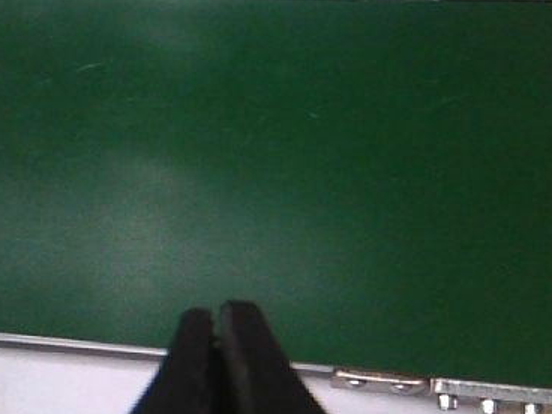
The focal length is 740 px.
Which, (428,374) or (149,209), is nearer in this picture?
(428,374)

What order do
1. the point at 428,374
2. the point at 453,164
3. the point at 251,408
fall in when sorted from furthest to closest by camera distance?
the point at 453,164, the point at 428,374, the point at 251,408

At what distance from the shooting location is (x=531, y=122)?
290mm

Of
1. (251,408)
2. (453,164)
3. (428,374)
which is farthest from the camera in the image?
(453,164)

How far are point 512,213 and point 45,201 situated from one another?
0.18 meters

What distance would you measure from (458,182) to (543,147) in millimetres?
34

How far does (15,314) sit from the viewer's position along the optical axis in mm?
279

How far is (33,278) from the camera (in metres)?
0.28

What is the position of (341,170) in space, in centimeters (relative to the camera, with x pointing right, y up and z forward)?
(2.5, 1.4, 28.9)

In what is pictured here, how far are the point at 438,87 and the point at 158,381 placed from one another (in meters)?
0.23

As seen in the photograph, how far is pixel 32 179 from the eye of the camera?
293mm

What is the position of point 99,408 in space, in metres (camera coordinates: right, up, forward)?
(-0.080, -0.091, 0.335)

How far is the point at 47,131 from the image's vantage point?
0.980ft

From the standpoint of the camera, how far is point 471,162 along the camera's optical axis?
0.943 feet

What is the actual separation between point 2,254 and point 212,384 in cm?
21.9

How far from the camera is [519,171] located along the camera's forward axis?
11.24 inches

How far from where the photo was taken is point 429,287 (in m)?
0.28

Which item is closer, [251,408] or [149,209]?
[251,408]

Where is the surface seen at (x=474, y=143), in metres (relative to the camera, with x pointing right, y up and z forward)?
(0.075, 0.025, 0.289)

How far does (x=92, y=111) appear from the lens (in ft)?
0.98

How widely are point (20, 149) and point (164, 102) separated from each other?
6.3 centimetres

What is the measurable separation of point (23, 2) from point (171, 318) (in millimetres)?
155

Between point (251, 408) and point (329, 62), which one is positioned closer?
point (251, 408)
